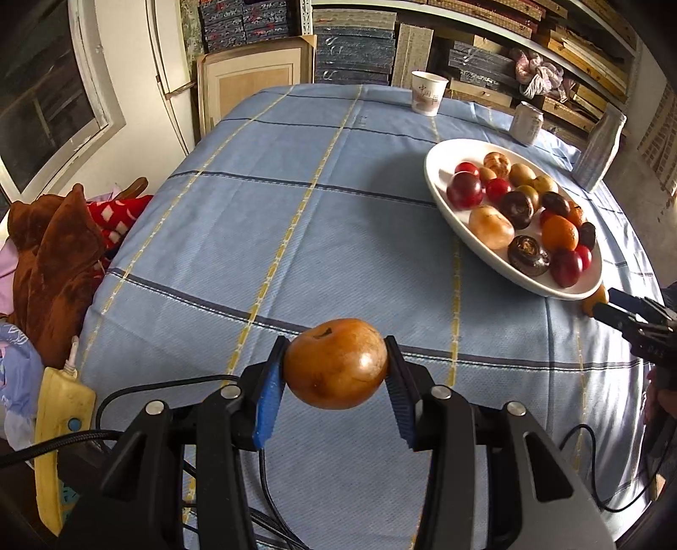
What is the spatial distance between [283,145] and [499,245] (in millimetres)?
298

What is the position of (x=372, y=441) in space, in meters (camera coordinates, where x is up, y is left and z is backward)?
(-0.106, -0.024, -0.145)

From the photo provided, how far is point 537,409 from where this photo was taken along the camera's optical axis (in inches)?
5.67

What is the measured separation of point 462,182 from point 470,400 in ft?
0.64

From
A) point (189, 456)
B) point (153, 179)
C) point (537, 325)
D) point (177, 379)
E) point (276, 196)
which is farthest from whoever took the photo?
point (153, 179)

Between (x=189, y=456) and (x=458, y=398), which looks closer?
(x=458, y=398)

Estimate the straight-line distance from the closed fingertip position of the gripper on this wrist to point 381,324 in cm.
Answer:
7.0

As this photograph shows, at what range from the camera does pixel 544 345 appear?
174mm

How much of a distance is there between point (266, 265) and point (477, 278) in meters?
0.19

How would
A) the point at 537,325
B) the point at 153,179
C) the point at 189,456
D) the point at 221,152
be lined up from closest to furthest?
the point at 189,456 → the point at 537,325 → the point at 221,152 → the point at 153,179

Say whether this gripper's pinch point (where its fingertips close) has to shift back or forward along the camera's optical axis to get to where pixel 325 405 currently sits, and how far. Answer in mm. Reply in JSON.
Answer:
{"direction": "back", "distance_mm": 35}

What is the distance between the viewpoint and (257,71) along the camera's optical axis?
36.54 inches

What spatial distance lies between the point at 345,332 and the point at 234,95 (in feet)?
4.66

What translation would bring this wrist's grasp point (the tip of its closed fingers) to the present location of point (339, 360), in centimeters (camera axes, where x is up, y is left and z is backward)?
(0.5, -0.2, 3.9)

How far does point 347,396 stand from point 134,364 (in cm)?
18.9

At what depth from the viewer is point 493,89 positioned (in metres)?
0.86

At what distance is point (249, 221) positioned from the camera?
0.25 m

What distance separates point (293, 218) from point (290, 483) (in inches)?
8.94

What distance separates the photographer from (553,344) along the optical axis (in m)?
0.17

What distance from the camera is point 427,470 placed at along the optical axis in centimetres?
13.1

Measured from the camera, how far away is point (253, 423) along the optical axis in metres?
0.07

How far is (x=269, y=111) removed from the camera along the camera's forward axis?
40.1 cm

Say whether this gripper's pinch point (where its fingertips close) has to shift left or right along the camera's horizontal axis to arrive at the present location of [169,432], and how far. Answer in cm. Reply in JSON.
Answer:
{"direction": "left", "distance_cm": 5.1}

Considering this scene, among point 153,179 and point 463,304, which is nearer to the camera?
point 463,304

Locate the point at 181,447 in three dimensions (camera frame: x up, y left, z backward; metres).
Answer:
(-0.055, 0.051, -0.061)

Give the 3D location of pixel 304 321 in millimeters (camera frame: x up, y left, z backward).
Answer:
(-32, 23, -193)

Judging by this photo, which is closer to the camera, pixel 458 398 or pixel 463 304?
pixel 458 398
